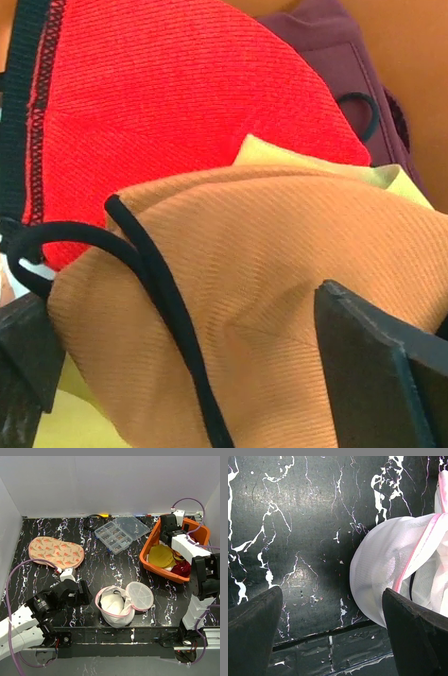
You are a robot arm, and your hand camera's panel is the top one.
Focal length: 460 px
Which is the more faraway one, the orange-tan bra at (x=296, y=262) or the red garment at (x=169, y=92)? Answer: The red garment
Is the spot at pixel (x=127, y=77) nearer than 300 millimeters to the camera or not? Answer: Yes
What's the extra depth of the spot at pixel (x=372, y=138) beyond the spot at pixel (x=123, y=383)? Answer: 72 millimeters
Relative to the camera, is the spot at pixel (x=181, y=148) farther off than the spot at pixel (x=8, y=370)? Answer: Yes
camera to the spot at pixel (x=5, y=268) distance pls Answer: 201 millimeters
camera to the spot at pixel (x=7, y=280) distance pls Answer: 204 millimeters
